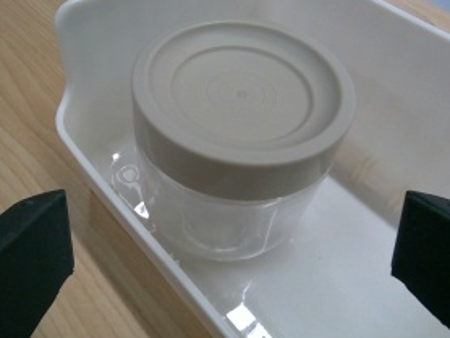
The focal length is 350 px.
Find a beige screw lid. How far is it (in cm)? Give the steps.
Location: (245, 99)
Opposite edges: (135, 110), (353, 110)
Size in pixels = 353 − 135 = 218 px
True size ≈ 7.2 cm
Distance from the camera = focal length × true size / size in pixels = 350 × 7.2 / 218 = 11.6 cm
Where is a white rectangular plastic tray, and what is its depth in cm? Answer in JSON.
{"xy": [306, 309], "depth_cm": 16.6}
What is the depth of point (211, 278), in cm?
17.2
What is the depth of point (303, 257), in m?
0.181
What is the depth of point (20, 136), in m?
0.220
